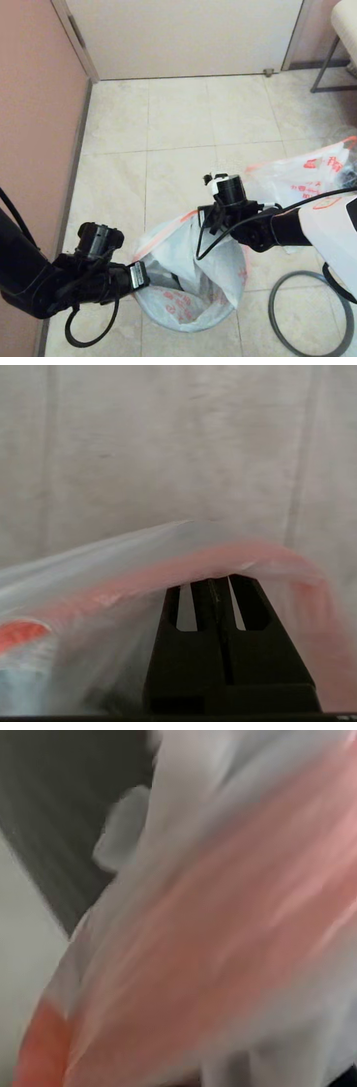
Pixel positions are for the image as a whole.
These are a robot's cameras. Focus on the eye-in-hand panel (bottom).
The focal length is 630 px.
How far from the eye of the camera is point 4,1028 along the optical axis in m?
0.49

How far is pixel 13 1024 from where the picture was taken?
1.631ft

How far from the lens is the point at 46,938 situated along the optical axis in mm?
471

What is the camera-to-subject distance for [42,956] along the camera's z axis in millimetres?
477
